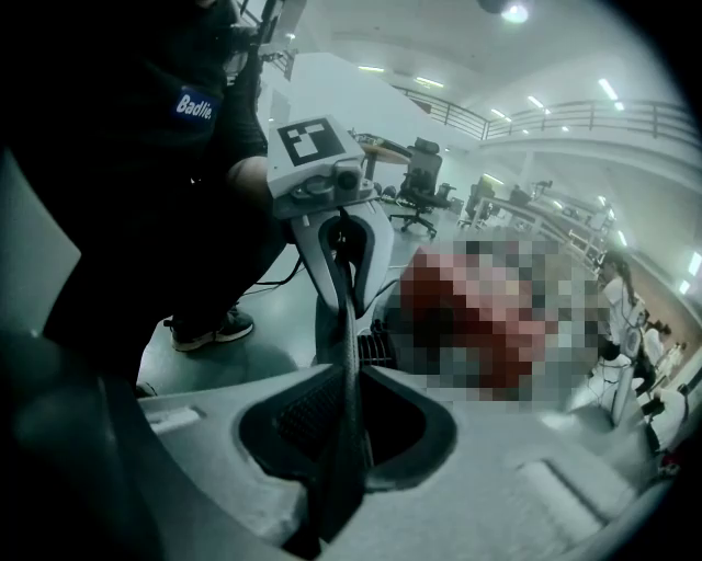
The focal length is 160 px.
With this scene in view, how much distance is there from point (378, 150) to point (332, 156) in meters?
1.301

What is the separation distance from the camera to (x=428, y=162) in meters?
1.710

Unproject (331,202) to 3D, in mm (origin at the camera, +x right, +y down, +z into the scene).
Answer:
(-20, -75, 147)

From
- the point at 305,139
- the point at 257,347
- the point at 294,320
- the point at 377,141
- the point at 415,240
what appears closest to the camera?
the point at 305,139

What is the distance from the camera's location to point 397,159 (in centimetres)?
123.9

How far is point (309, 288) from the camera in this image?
74.7 centimetres

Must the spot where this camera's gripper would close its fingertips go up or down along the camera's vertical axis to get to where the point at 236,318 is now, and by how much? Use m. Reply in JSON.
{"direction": "down", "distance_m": 0.078}

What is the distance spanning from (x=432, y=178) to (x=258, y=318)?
2.329 meters

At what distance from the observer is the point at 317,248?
0.139m

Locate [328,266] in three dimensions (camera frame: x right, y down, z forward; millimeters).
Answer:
(-21, -12, 136)

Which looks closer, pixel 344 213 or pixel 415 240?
pixel 344 213

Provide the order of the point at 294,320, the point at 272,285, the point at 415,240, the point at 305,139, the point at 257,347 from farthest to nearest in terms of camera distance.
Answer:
the point at 415,240, the point at 272,285, the point at 294,320, the point at 257,347, the point at 305,139

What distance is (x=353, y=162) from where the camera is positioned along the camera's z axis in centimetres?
12.9

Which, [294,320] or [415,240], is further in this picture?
[415,240]

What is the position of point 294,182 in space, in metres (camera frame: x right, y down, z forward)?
(-0.054, -0.091, 0.133)

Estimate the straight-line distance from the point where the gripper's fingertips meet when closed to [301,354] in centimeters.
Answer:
46.1

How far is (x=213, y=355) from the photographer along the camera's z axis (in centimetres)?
40.5

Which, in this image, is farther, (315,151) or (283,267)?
(283,267)

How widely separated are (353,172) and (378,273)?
92 millimetres

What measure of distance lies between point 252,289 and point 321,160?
2.353 feet

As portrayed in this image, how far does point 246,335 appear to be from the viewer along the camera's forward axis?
1.629 feet

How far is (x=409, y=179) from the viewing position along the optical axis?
168.3cm

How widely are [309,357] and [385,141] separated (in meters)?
1.671

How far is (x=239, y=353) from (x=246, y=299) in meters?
0.257

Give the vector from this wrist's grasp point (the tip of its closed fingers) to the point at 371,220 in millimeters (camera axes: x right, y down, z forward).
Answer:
(24, -110, 43)

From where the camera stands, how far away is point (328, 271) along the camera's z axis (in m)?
0.134

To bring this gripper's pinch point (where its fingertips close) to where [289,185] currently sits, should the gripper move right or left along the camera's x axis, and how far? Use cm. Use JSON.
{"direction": "left", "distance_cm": 5.2}
